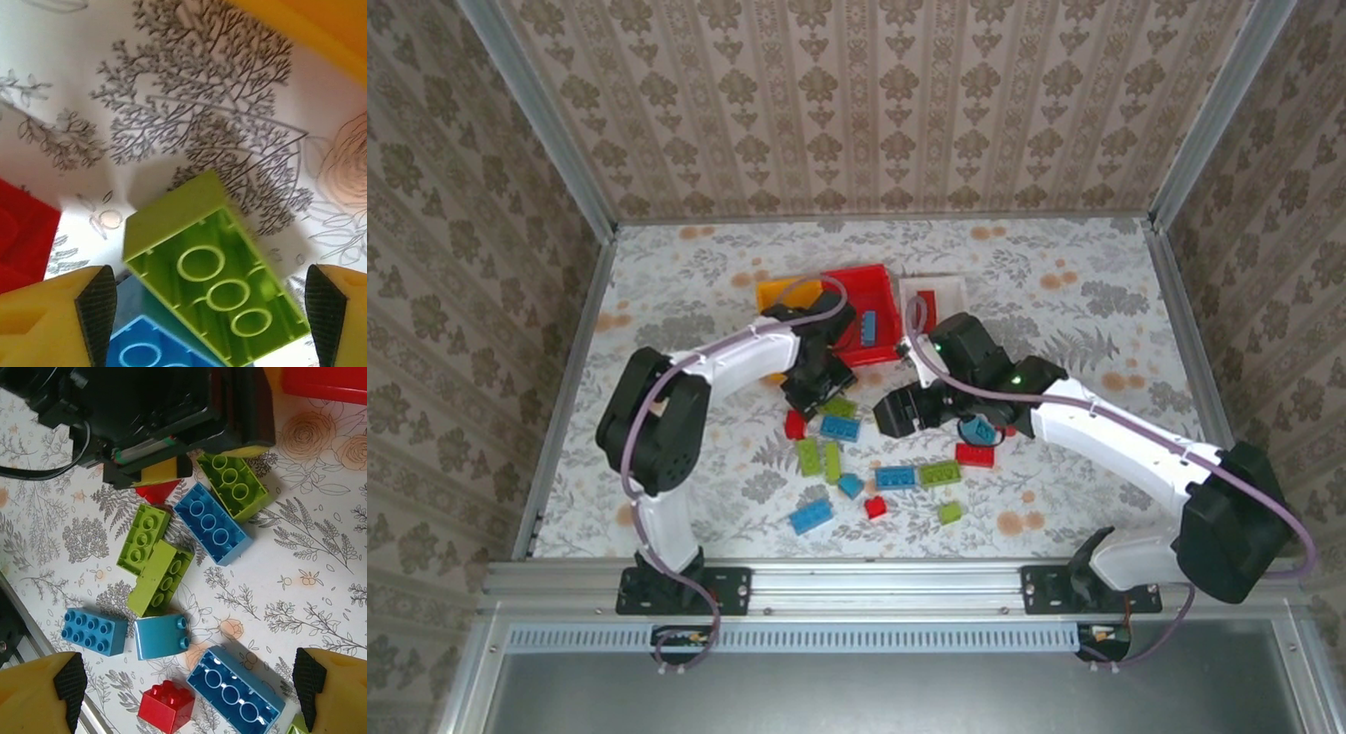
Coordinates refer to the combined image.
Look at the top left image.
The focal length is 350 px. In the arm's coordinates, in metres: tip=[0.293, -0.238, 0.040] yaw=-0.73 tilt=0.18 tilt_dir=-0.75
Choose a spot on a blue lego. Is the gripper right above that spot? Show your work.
Blue lego: pixel (138, 349)
Going straight down, the gripper lands at: (208, 267)
Error right in the picture ≈ -0.023 m
Error up in the picture ≈ -0.034 m
Picture right, in the arm's axes = (cos(yaw), sin(yaw)) = (cos(-0.73), sin(-0.73)) = (0.745, -0.667)
Picture up, in the arm's axes = (-sin(yaw), cos(yaw)) = (0.667, 0.745)
Move = error right * picture right + error up * picture up = -0.023 * (0.745, -0.667) + (-0.034) * (0.667, 0.745) = (-0.040, -0.010) m
New position = tip + move = (0.293, -0.238) + (-0.040, -0.010) = (0.253, -0.248) m
Length of the move = sqrt((-0.040)^2 + (-0.010)^2) = 0.041 m
Lined up (within 0.02 m)? 0.041 >= 0.02, so no
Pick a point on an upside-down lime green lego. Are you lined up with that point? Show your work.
Upside-down lime green lego: pixel (219, 282)
Going straight down, the gripper lands at: (208, 267)
Error right in the picture ≈ 0.003 m
Error up in the picture ≈ -0.007 m
Picture right, in the arm's axes = (cos(yaw), sin(yaw)) = (cos(-0.73), sin(-0.73)) = (0.745, -0.667)
Picture up, in the arm's axes = (-sin(yaw), cos(yaw)) = (0.667, 0.745)
Move = error right * picture right + error up * picture up = 0.003 * (0.745, -0.667) + (-0.007) * (0.667, 0.745) = (-0.002, -0.007) m
New position = tip + move = (0.293, -0.238) + (-0.002, -0.007) = (0.291, -0.245) m
Length of the move = sqrt((-0.002)^2 + (-0.007)^2) = 0.007 m
Lined up (within 0.02 m)? 0.007 < 0.02, so yes
